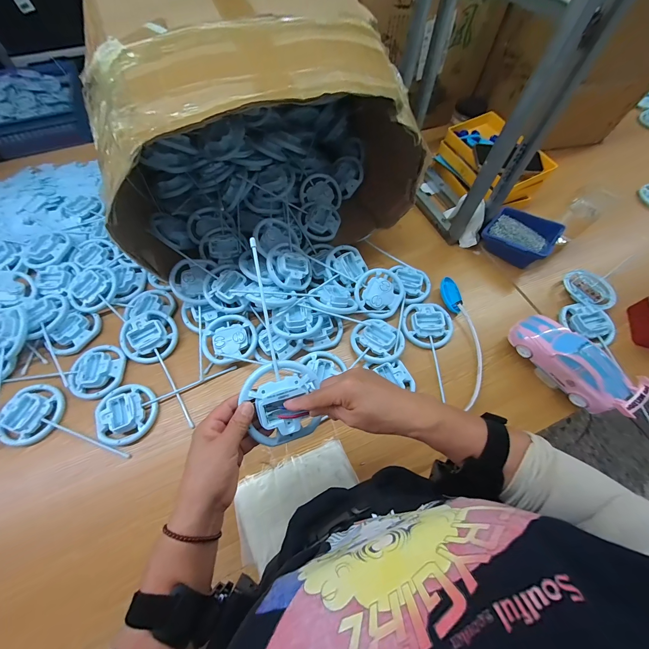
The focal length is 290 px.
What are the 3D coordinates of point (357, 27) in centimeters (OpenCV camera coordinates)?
(5.1, -46.8, 46.2)

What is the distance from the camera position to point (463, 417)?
29.8 centimetres

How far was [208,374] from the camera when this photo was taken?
58.8cm

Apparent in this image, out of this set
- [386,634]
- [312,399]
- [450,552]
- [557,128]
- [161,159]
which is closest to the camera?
[386,634]

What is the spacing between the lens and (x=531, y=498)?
0.896 feet

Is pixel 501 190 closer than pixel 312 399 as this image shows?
No

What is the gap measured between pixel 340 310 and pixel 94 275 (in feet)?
1.75

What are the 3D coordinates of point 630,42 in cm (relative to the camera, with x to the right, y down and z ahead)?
(65.7, -60.5, 62.8)

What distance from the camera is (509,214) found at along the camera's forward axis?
67.7cm

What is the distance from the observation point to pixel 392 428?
0.990 feet

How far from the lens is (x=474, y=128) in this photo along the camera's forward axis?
764 millimetres

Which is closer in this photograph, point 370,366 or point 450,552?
point 450,552

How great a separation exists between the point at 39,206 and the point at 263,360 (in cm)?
74.1

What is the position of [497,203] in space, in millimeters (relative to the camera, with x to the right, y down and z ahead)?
(373, -261, 630)

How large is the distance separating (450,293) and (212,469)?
0.54 m

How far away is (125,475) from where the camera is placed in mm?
515

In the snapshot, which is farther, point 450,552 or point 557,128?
point 557,128

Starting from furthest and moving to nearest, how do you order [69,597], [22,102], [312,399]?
[22,102] > [69,597] > [312,399]

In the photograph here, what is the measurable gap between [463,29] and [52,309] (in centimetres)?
111.1

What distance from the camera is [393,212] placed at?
0.70 m

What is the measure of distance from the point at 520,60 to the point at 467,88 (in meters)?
0.16

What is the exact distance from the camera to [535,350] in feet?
1.72

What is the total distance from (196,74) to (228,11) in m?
0.16
